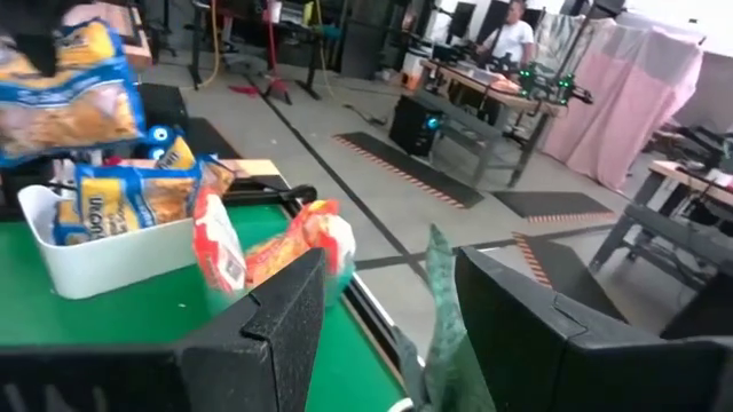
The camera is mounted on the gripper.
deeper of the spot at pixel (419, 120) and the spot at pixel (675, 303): the spot at pixel (419, 120)
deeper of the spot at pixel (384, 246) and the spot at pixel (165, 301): the spot at pixel (384, 246)
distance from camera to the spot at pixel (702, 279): 2.34 meters
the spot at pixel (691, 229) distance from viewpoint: 2.23 meters
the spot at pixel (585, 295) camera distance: 2.29 meters
